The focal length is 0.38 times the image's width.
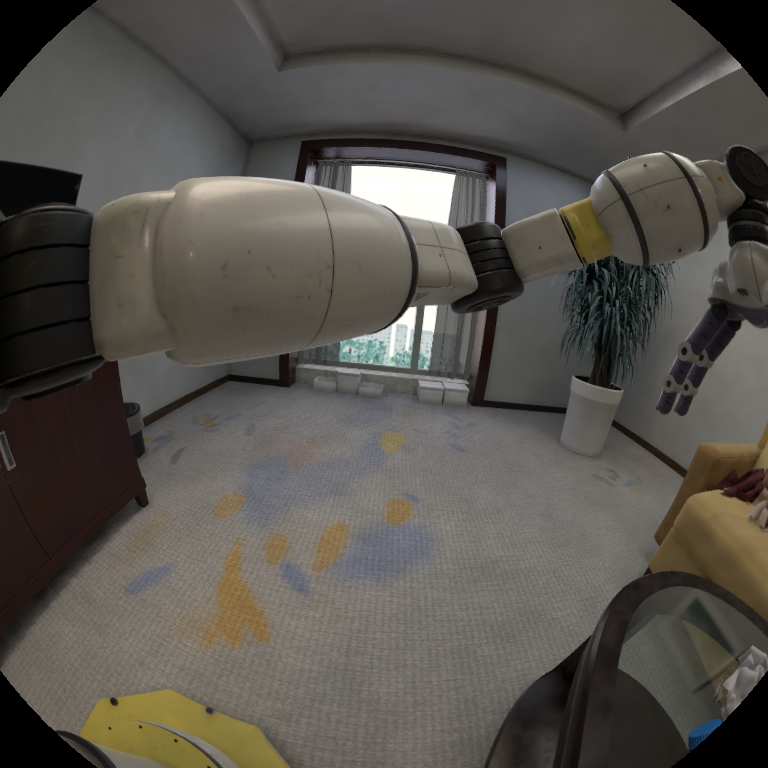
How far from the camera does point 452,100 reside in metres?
1.412

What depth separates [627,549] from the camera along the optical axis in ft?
2.753

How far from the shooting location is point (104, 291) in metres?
0.115

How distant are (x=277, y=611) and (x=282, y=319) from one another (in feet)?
2.938

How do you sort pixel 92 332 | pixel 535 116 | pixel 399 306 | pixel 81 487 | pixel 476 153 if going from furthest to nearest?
pixel 476 153
pixel 535 116
pixel 81 487
pixel 399 306
pixel 92 332

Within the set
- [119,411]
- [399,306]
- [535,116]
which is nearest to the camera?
[399,306]

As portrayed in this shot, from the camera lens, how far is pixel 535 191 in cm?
210.7

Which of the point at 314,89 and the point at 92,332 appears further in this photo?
the point at 314,89

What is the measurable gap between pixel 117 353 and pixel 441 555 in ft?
3.698

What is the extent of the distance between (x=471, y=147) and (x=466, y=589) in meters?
3.266

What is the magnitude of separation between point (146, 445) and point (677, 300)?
13.720 ft

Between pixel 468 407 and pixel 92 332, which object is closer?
pixel 92 332

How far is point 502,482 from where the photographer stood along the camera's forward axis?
145.3cm

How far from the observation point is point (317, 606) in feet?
2.255

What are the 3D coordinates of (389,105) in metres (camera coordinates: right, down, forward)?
(0.045, -2.279, 1.580)

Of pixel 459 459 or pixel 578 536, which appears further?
pixel 459 459

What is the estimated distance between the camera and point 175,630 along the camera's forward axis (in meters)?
0.454

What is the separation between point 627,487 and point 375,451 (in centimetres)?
170.4

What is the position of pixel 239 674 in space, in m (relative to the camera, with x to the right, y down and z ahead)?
(-0.373, 0.749, 0.401)

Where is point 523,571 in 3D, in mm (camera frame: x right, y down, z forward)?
(528, 709, 843)

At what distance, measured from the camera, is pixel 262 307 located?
0.170 m

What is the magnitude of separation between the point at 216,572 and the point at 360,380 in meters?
2.241

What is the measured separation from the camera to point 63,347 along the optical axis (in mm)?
95
